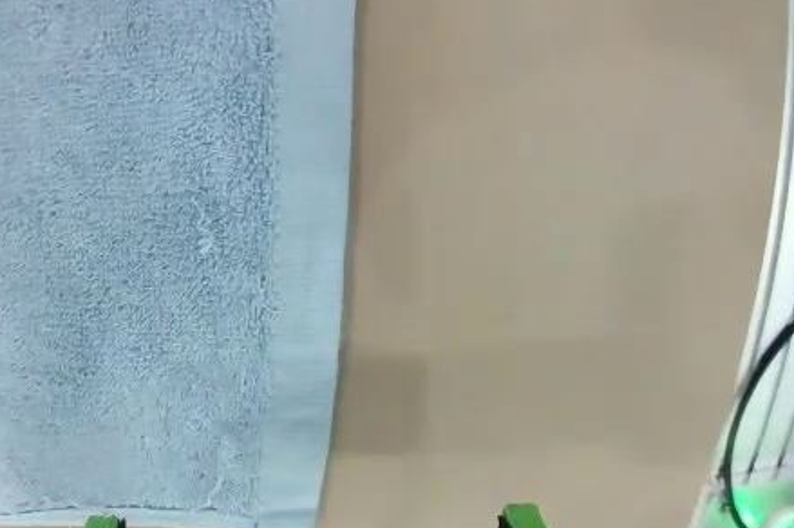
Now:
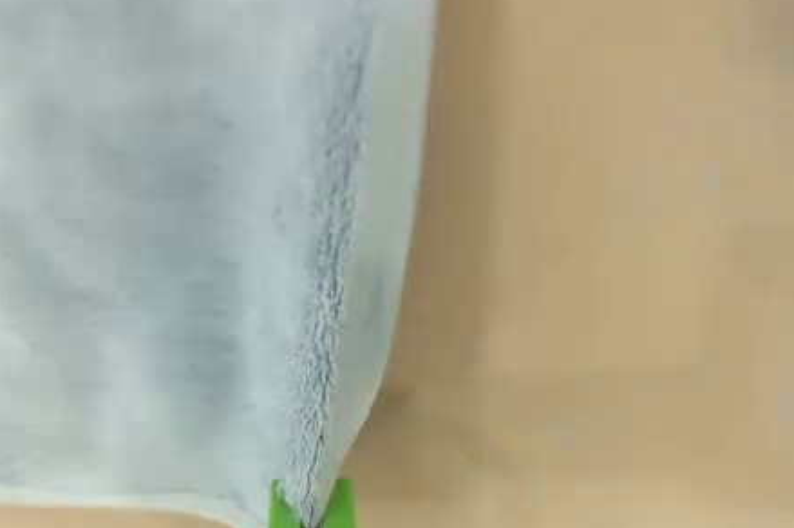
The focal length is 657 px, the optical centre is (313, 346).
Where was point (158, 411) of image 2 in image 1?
[13, 428]
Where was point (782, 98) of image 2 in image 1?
[661, 97]
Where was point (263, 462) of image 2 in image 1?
[118, 476]
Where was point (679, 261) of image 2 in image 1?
[541, 268]
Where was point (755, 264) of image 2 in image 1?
[626, 269]
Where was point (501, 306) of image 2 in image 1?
[350, 318]
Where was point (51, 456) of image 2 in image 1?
out of view
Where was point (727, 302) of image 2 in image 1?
[595, 308]
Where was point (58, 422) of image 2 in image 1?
out of view
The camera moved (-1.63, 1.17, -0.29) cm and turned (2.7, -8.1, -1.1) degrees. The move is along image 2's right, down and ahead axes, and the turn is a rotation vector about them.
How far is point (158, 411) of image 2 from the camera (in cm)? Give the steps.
Same point in image 1: (13, 428)
Lens distortion: too large to triangulate
Estimated depth ≈ 18.6 cm
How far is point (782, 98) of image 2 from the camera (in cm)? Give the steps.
Same point in image 1: (661, 97)
Lens distortion: too large to triangulate
Estimated depth ≈ 13.9 cm
